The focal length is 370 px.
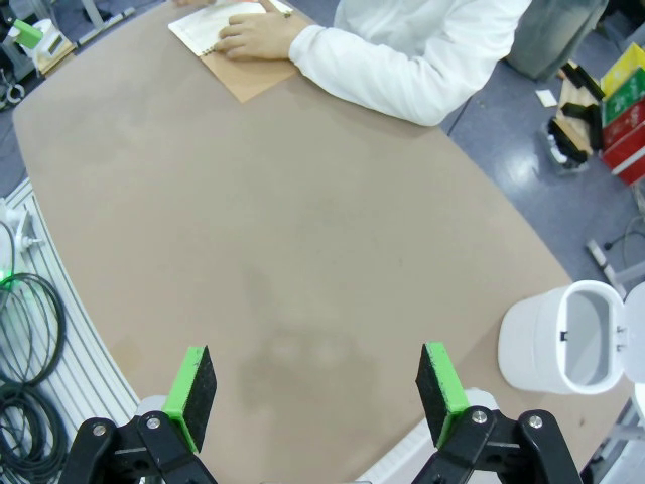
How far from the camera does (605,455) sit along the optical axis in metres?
1.076

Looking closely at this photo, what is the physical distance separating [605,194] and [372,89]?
6.262 ft

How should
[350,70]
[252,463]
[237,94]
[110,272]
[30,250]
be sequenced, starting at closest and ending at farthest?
[252,463] → [110,272] → [350,70] → [237,94] → [30,250]

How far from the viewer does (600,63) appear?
79.18 inches

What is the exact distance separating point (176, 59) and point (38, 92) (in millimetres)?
320

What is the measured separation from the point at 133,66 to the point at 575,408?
37.85 inches

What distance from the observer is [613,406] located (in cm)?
43.8

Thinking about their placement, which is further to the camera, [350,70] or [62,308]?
[62,308]

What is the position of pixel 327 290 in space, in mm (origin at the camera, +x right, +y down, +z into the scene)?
(6, 52, 467)

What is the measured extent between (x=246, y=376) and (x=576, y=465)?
1.769 feet

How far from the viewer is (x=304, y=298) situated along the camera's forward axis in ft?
1.516

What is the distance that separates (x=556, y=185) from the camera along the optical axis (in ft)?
5.291

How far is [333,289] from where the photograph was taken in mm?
468

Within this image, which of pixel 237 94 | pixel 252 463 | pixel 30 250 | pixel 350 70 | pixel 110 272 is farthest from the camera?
pixel 30 250

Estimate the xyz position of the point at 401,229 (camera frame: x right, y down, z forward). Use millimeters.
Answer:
(109, -29, 497)

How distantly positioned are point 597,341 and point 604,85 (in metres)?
2.529

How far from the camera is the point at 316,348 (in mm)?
446

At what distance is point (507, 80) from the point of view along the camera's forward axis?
5.887 ft

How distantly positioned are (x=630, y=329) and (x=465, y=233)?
0.896ft

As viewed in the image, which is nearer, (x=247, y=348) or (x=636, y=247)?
(x=247, y=348)

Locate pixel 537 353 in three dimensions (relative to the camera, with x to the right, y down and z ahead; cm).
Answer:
(25.0, 11.9, 36.2)

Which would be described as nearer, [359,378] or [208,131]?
[359,378]

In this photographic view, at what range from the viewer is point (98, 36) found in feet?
5.751
